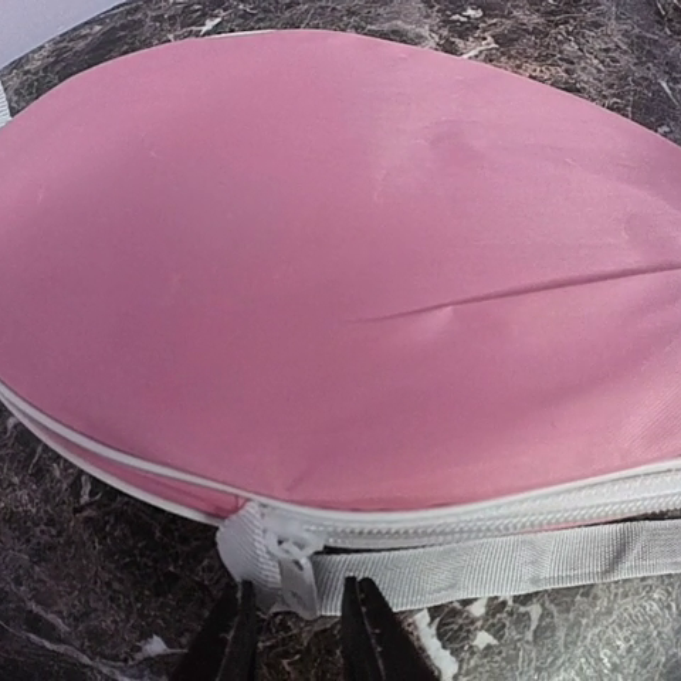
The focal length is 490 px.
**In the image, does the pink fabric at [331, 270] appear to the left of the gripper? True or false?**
False.

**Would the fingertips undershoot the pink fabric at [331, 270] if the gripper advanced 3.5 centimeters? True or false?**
True.

